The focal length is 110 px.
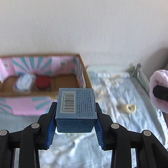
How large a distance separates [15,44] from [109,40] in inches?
12.69

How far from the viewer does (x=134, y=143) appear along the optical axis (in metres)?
0.067

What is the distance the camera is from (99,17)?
0.296 metres

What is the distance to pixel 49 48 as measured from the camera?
1.088ft

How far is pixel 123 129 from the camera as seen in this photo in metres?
0.074

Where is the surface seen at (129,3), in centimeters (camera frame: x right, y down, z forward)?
(16.0, -26.9, 27.0)

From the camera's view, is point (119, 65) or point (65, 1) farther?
point (119, 65)

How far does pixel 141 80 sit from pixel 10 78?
1.704ft

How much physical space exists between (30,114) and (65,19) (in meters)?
0.286

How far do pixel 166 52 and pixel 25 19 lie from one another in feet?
2.246

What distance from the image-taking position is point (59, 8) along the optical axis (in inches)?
9.85

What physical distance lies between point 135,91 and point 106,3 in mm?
337

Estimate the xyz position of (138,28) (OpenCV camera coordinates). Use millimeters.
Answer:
(214, -214, 349)

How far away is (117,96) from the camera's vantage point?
0.375m

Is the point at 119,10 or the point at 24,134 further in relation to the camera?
the point at 119,10

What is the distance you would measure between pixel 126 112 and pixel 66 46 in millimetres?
291

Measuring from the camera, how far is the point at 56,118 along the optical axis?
9.1 centimetres

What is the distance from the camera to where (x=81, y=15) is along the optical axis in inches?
10.99

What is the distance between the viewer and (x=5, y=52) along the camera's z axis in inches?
11.14

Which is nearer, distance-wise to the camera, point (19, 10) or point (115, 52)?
point (19, 10)

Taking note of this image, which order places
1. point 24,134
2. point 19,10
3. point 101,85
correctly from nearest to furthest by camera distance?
point 24,134 → point 19,10 → point 101,85

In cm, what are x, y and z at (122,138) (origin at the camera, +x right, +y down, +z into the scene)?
(2.7, 3.7, 6.5)

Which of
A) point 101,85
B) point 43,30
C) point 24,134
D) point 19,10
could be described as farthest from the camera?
point 101,85
